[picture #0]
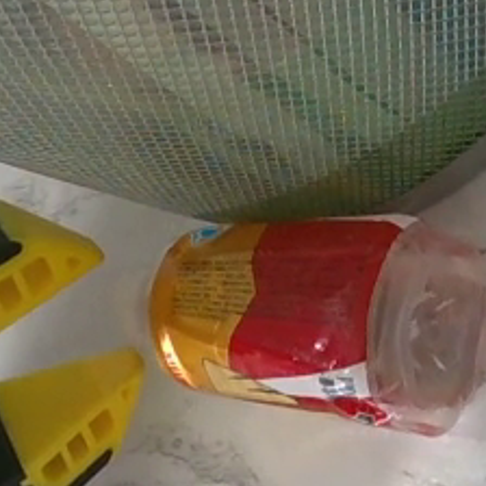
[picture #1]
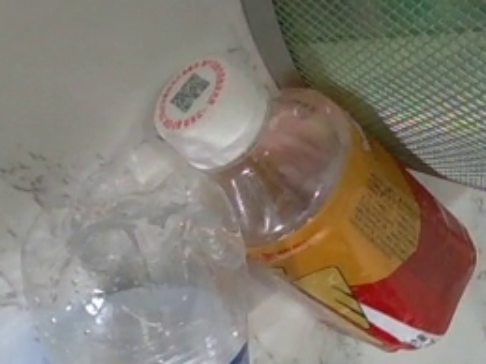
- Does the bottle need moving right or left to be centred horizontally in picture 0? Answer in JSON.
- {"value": "left"}
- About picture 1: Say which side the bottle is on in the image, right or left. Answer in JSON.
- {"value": "right"}
